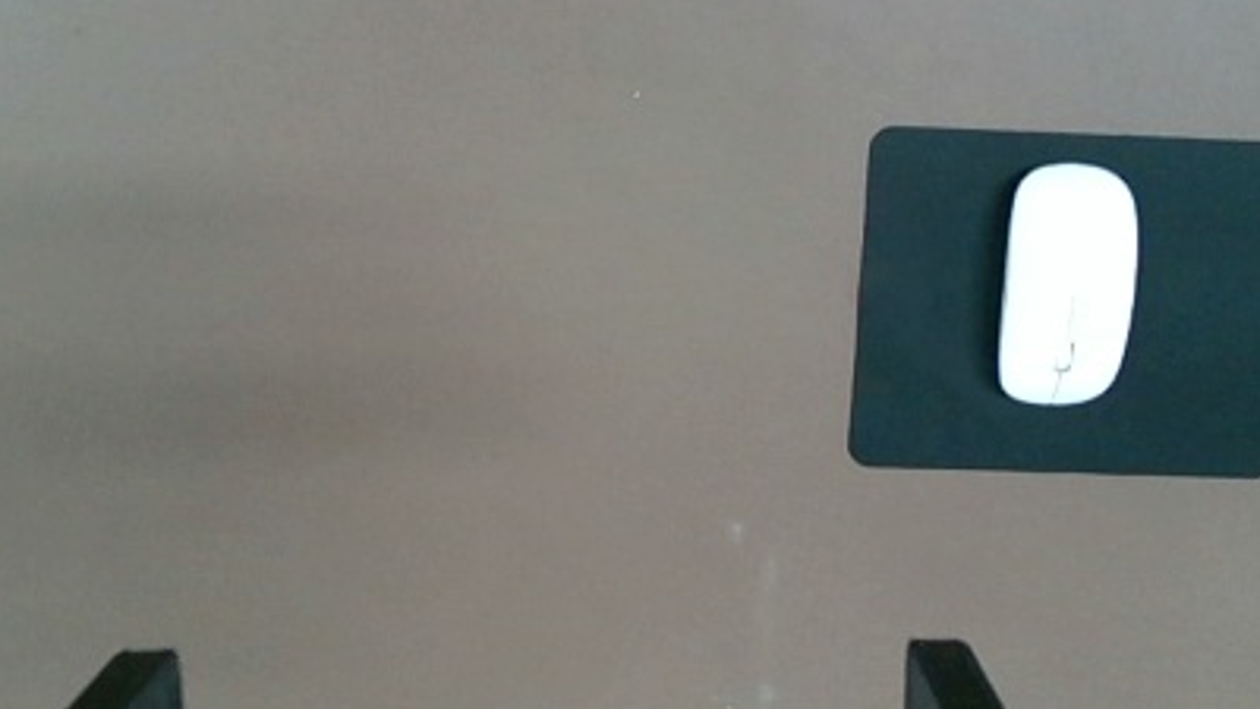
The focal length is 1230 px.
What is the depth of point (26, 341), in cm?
56.7
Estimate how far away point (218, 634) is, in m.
0.592
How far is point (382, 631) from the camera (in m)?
0.592
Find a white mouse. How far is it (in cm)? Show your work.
Position in the image: (1072, 282)
Edges: (1059, 403), (1079, 165)
Apparent span = √((1079 − 1059)² + (403 − 165)²) = 239 px
True span ≈ 11.1 cm
Distance = focal length × true span ÷ apparent span = 1230 × 11.1 ÷ 239 = 57.1 cm
